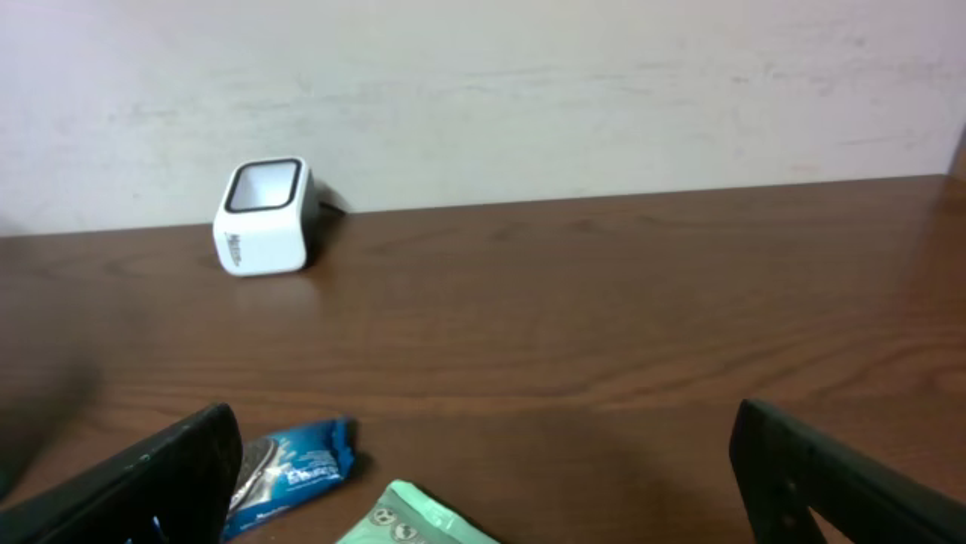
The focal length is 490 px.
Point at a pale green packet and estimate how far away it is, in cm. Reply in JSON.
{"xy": [408, 520], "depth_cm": 24.5}
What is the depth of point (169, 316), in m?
0.455
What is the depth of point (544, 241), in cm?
52.9
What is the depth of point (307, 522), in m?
0.267
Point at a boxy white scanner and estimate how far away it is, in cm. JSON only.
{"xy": [266, 218], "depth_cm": 48.2}
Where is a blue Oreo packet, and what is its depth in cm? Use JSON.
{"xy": [296, 461], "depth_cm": 26.6}
